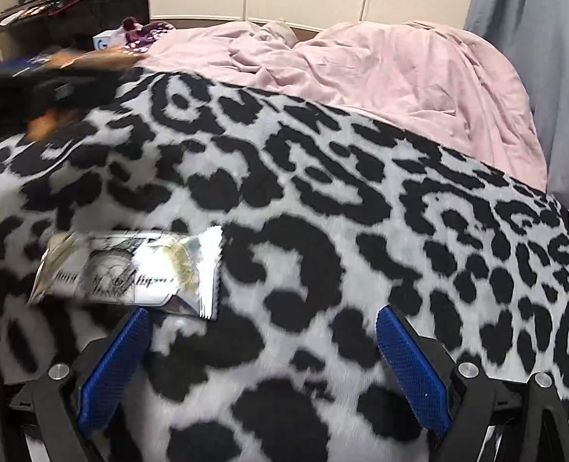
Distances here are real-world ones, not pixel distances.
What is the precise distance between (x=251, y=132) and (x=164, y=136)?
0.061 meters

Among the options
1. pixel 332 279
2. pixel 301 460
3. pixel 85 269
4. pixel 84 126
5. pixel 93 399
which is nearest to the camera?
pixel 93 399

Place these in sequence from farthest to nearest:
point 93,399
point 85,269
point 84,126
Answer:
point 84,126 → point 85,269 → point 93,399

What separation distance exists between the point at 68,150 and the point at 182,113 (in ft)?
0.295

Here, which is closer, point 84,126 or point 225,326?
point 225,326

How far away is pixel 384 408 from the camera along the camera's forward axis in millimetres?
105

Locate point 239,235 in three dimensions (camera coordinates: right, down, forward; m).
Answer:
(-0.022, 0.002, 0.147)

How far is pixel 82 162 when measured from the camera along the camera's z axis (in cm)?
16.3

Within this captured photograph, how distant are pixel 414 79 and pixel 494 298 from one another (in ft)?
1.918

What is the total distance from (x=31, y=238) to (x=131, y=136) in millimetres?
99

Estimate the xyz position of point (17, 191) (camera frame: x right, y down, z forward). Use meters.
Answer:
(-0.178, -0.026, 0.141)

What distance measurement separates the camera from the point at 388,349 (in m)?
0.104

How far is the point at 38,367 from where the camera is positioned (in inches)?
3.51

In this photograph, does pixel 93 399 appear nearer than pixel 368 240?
Yes

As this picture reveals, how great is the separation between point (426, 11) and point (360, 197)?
1.103 meters

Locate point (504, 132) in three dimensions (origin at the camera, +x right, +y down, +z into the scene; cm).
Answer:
(54.2, -23.4, 55.4)

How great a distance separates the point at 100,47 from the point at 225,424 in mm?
1534

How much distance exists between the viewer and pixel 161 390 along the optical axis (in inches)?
3.85

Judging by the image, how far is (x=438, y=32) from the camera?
73.0cm

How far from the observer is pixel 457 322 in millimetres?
132

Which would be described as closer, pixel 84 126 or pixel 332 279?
pixel 332 279

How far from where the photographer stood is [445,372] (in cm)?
7.2

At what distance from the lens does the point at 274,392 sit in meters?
0.105
